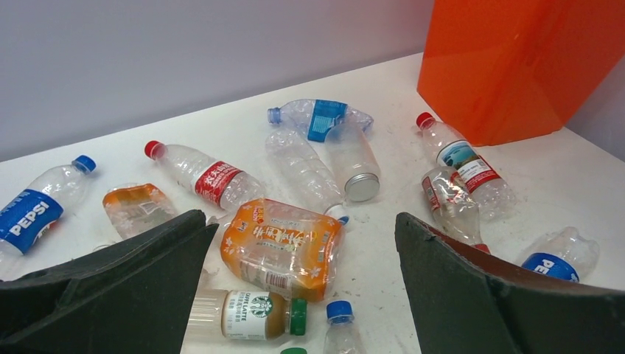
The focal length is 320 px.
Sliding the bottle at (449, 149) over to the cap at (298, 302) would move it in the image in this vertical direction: down.
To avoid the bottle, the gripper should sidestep left.
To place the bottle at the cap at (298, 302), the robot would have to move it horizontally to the left in the image.
